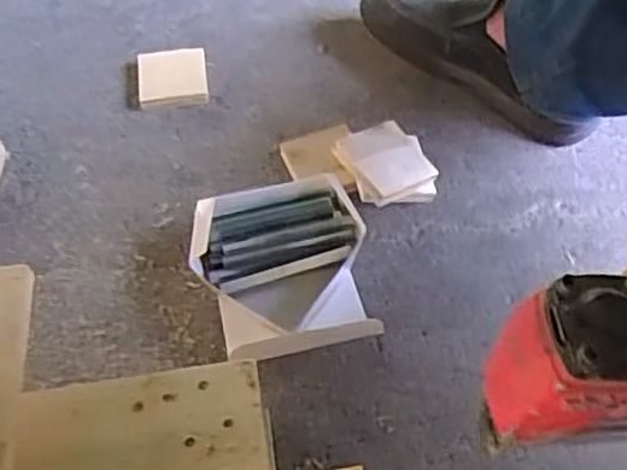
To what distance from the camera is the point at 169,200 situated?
73.2 centimetres

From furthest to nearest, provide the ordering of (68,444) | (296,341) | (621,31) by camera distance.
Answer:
(621,31)
(296,341)
(68,444)

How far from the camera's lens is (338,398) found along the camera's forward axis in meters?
0.618

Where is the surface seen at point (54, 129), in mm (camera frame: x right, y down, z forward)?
(-264, -108, 782)

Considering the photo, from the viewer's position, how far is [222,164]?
75.9 cm

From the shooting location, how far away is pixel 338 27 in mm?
849

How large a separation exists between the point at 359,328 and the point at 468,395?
11.1 centimetres

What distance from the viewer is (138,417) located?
1.658 ft

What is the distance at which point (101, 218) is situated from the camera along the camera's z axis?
72.2 centimetres

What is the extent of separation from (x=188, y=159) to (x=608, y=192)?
1.335 ft

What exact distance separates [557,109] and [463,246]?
6.04 inches

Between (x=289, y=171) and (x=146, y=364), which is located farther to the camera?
(x=289, y=171)

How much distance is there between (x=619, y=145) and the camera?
75.8cm

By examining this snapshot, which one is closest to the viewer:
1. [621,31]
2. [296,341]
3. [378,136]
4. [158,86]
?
[296,341]

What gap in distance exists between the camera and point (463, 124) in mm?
767

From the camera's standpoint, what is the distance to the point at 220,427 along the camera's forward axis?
499 mm

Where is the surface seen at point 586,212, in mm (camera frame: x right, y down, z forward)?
(257, -21, 718)

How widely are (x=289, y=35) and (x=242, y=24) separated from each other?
0.057m

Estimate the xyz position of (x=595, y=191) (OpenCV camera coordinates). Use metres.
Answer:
(0.268, -0.042, 0.726)

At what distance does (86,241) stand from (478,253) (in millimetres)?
360

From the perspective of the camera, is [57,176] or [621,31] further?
[57,176]

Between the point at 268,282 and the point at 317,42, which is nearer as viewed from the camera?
the point at 268,282

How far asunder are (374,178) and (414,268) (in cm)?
8.8
